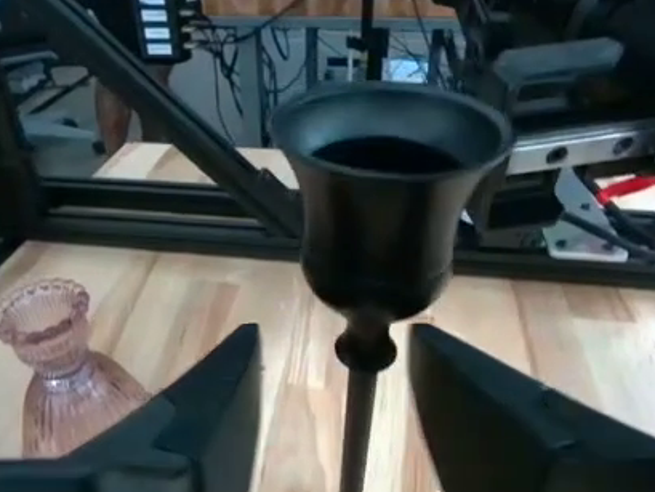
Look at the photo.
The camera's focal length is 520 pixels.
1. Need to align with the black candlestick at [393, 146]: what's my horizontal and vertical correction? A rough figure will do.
Right: 0 centimeters, then up: 5 centimeters.
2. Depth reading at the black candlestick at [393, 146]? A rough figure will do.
7 centimeters.
